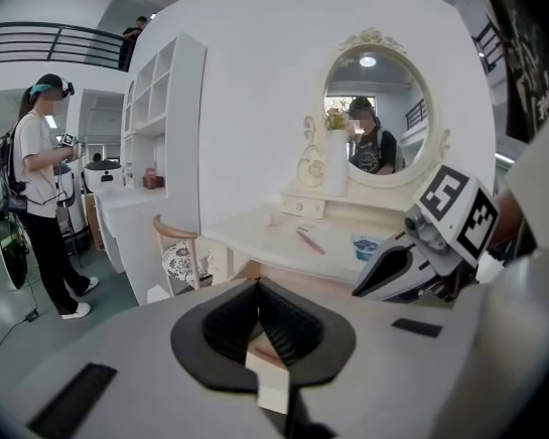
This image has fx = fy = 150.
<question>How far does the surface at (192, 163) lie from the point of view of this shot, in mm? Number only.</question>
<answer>899</answer>
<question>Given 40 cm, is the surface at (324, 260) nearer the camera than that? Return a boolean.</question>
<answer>True</answer>
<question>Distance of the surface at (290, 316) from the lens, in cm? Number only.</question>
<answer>7.8</answer>
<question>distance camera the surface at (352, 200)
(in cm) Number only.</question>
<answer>50.7</answer>
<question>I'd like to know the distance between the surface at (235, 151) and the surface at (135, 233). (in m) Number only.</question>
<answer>0.728</answer>
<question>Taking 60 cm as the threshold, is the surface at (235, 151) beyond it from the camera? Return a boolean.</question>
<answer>True</answer>
